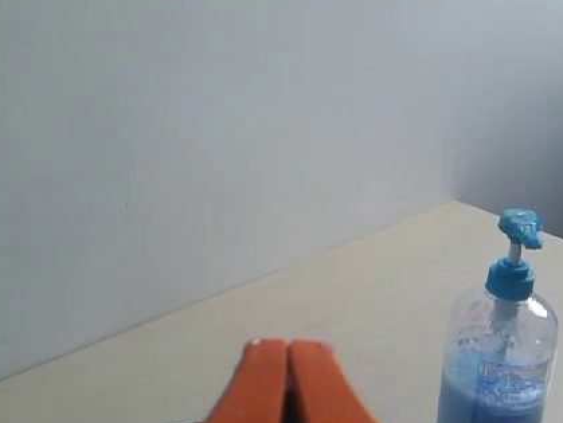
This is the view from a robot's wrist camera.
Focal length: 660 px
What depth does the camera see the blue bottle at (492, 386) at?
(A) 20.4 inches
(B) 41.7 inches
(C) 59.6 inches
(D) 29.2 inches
A
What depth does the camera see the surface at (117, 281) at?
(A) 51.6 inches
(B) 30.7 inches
B
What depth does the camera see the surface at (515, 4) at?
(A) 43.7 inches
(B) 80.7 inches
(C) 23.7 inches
A
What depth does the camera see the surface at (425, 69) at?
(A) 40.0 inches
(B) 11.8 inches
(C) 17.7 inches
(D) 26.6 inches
A
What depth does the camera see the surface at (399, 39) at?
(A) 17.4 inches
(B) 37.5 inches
B
